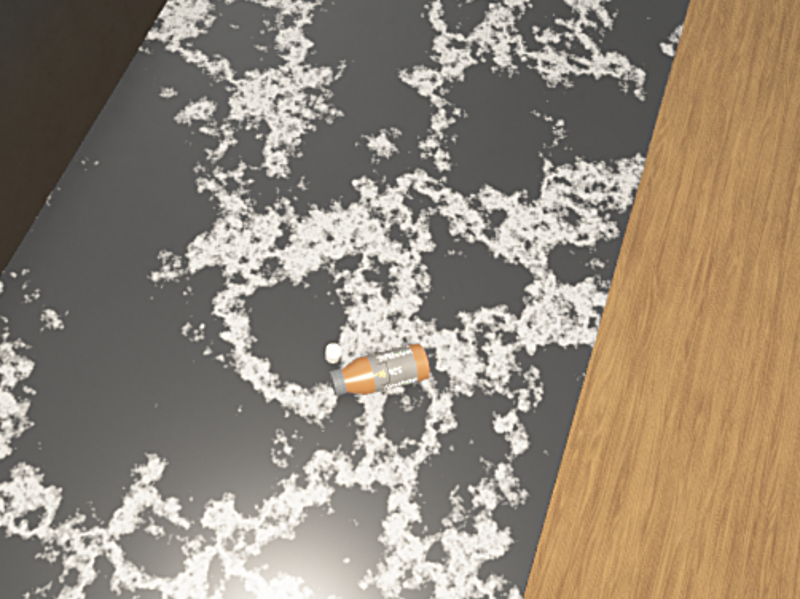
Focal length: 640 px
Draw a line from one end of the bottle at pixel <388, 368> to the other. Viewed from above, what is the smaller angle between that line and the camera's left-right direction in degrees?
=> 17
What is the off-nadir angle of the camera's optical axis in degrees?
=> 23
